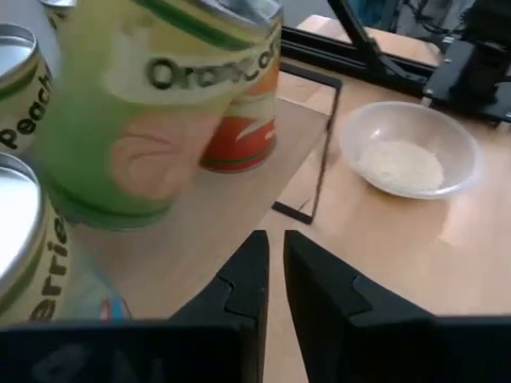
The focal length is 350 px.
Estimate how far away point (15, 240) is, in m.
0.092
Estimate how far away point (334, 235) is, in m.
0.373
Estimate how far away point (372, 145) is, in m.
0.443
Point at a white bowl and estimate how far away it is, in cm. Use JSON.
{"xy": [385, 121], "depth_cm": 44.8}
